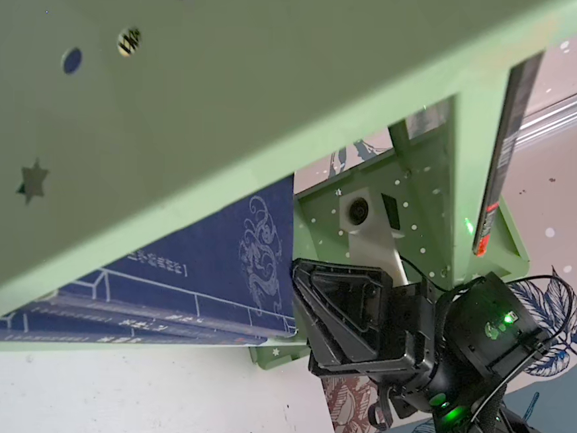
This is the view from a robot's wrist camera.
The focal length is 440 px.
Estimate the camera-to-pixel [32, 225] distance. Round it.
10 cm
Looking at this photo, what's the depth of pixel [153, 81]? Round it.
9 cm
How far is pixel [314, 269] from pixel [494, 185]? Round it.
16 cm
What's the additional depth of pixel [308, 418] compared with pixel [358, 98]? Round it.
62 cm
